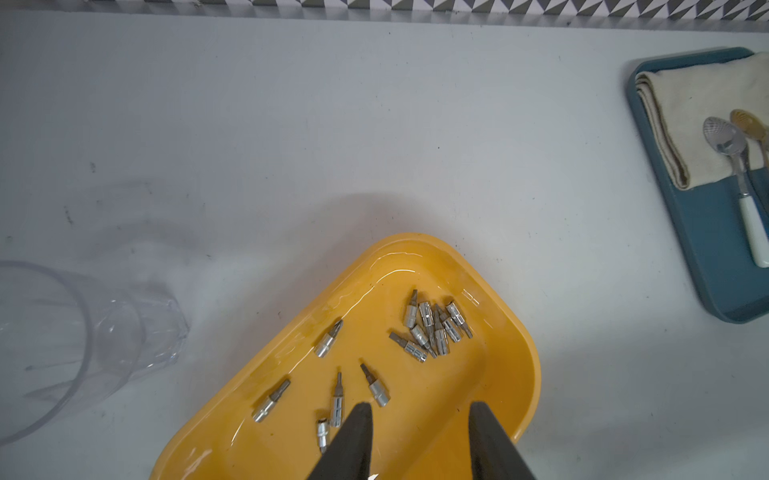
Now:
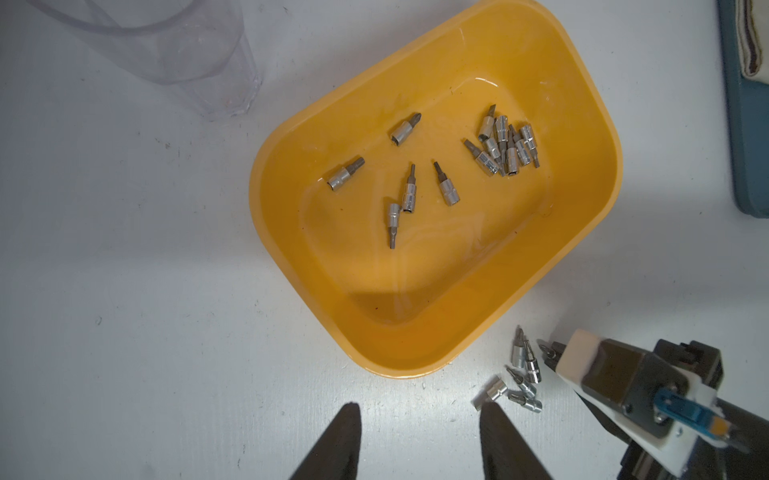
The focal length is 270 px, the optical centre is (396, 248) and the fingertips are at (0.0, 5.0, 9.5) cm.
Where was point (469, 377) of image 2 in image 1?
out of view
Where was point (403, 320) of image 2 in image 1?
out of view
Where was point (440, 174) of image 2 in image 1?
[368, 376]
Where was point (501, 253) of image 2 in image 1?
[446, 434]
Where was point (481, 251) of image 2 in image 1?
[425, 436]
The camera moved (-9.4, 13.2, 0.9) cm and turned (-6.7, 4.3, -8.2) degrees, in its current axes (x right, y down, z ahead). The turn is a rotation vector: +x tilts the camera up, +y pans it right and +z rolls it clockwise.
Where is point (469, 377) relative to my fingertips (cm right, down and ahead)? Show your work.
Same point in image 1: out of view, so can't triangulate
Estimated depth ~ 25.1 cm
Right of the camera ~ 6.8 cm
Down from the camera ~ 11.2 cm
From the fingertips = (right, down, depth) - fingertips = (6.8, 11.2, 25.1) - (0.0, 5.0, 9.5) = (6.8, 6.2, 15.6) cm
Would closing now pinch that exact spot? no
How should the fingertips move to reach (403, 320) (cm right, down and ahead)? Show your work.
Same point in image 1: out of view, so can't triangulate
Estimated depth ~ 22.8 cm
Right of the camera ~ 0.5 cm
Down from the camera ~ 5.7 cm
From the fingertips = (right, down, depth) - fingertips = (0.5, 5.7, 22.8) - (0.0, 5.0, 9.5) = (0.5, 0.7, 13.3) cm
Would closing now pinch that exact spot? no
